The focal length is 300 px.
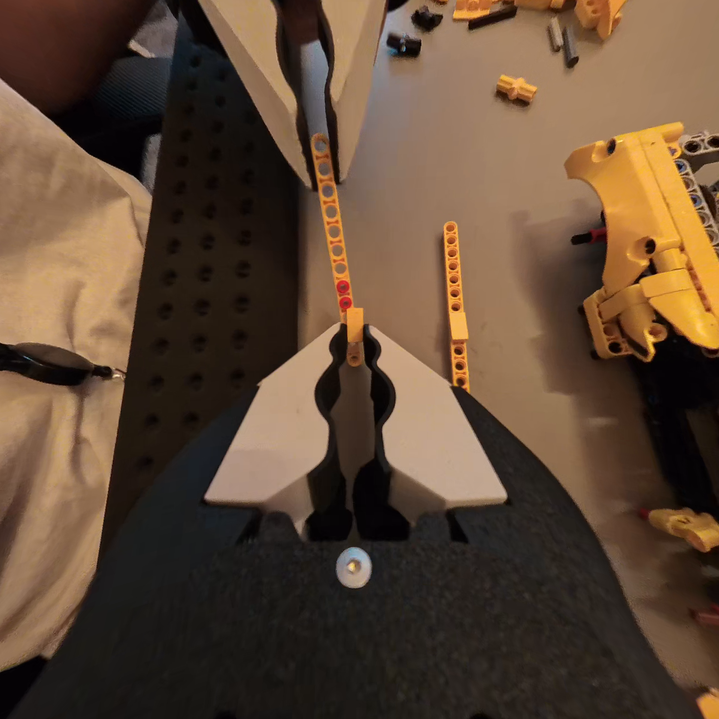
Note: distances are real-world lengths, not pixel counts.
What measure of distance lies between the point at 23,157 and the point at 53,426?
0.484ft

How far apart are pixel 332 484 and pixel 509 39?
0.298m

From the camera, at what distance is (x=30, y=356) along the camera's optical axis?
148 mm

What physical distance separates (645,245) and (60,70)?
39.9 centimetres

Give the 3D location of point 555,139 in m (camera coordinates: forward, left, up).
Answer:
(0.181, -0.118, 0.132)

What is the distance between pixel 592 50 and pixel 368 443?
0.920 feet

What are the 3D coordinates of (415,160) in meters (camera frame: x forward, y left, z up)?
(0.195, -0.036, 0.128)

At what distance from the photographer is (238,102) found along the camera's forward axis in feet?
0.668

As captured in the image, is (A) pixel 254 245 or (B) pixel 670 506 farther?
(A) pixel 254 245

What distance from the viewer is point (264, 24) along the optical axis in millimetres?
97

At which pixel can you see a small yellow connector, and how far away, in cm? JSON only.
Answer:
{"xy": [354, 330], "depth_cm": 14.7}

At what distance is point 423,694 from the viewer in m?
0.038

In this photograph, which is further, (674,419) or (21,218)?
(21,218)

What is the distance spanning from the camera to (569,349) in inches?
6.04

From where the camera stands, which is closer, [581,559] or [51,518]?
[581,559]

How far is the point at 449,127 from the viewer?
196mm

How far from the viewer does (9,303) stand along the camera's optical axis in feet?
0.525

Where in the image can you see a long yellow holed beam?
(332, 218)

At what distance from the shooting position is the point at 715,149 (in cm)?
12.0
